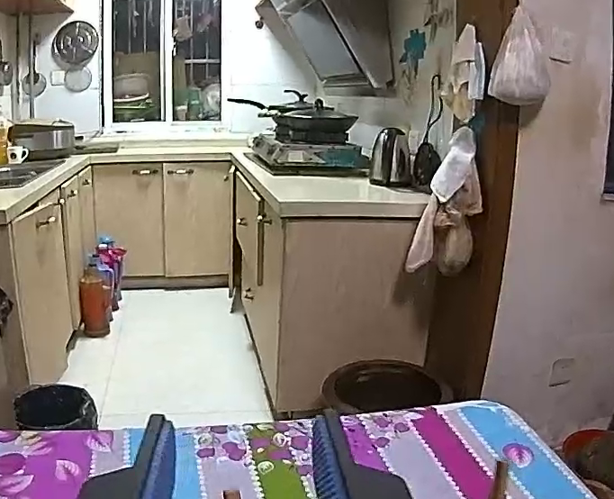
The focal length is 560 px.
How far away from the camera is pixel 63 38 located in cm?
295.1

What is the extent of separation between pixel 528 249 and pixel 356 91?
122.2cm

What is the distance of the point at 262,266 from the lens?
6.611ft

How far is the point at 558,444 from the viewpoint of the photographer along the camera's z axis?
1.711m

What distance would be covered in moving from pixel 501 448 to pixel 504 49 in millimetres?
1053

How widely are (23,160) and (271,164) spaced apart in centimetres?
134.1

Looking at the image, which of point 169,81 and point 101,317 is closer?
point 101,317

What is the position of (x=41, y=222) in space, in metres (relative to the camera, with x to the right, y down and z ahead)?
(-0.918, -0.105, 1.778)

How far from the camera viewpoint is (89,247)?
2.652m

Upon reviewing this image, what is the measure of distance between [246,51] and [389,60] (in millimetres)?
1418

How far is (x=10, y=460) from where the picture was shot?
1.638 feet

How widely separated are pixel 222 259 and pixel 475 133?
1.943 m

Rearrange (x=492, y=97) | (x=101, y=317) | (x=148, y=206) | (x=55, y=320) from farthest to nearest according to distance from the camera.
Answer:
1. (x=148, y=206)
2. (x=101, y=317)
3. (x=55, y=320)
4. (x=492, y=97)

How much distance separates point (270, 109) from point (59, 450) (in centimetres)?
222.4

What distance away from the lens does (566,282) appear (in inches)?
61.49

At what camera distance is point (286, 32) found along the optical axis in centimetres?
304.0

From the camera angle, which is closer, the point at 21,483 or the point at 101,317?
the point at 21,483

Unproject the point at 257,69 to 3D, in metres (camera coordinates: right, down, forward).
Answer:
(-0.290, -1.112, 3.303)

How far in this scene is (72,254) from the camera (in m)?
2.275

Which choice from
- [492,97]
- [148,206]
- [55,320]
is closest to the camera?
[492,97]

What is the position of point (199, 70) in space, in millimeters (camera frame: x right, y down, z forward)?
(-665, -1150, 3379)

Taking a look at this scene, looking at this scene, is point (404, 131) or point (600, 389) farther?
point (404, 131)

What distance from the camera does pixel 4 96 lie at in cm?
272.0
